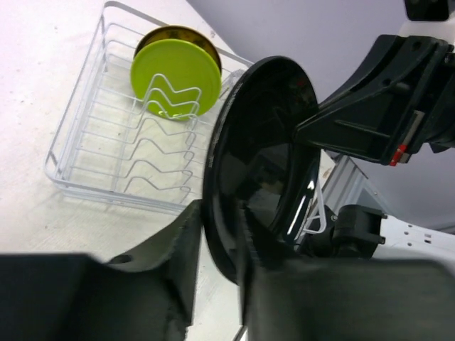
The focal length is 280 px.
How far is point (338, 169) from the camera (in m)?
0.72
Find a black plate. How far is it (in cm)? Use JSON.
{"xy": [264, 173], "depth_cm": 20.7}
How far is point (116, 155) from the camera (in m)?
0.45
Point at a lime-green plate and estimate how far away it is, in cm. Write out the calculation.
Location: (188, 67)
Edges: (131, 79), (220, 79)
Size in pixels = 220 - 131 = 89 px
Real size ≈ 14.7 cm
Distance from the camera = focal length · real size / size in pixels = 280 · 14.7 / 89 = 46.2 cm
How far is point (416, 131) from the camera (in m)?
0.22
